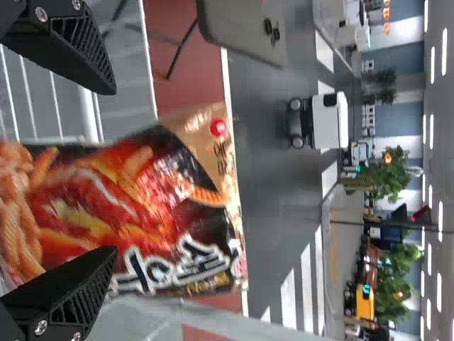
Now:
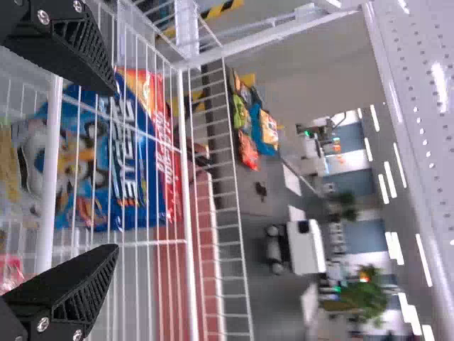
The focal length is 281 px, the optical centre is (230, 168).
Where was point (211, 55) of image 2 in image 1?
out of view
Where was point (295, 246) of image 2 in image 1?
[317, 120]
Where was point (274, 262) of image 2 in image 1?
[295, 136]
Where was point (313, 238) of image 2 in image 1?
[338, 112]
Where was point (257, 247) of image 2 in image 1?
[278, 121]
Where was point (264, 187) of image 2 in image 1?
[277, 29]
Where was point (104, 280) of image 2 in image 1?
on the gripper
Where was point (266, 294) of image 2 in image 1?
[284, 167]
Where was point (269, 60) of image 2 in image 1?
out of view
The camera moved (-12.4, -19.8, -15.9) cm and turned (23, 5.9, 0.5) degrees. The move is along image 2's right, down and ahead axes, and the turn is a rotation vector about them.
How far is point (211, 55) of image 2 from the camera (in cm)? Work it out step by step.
Match in image 1: out of view, so can't triangulate
Depth by eye ≈ 53.1 cm
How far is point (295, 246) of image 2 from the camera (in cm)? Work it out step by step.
Match in image 1: (317, 120)
Lens distortion: small
Corrected for the turn = (317, 120) rotated by (-23, -5.9, -0.5) degrees = (287, 234)
Parallax in y = 234 - 246 = -12 px
Pixels from centre = 234 - 168 = 66 px
Depth = (focal length × move down - pixels from centre × move ahead) / parallax = (281 × (-19.8) - 66 × (-15.9)) / (-12) = (-5563.8 - (-1049.4)) / (-12) = -4514.4 / (-12) = 376.2 cm
